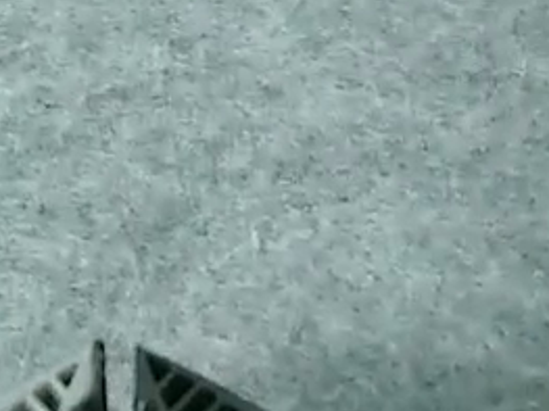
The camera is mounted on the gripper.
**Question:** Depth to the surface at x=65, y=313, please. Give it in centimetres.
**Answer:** 18.7 centimetres

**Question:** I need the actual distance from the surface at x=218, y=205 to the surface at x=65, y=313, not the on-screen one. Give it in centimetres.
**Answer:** 3.9 centimetres

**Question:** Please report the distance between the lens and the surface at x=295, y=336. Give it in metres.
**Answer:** 0.187 metres

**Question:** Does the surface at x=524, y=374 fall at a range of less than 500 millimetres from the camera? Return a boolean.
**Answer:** True

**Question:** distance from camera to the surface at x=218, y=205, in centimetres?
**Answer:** 19.8 centimetres

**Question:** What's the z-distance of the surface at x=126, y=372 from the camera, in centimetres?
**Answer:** 18.3 centimetres

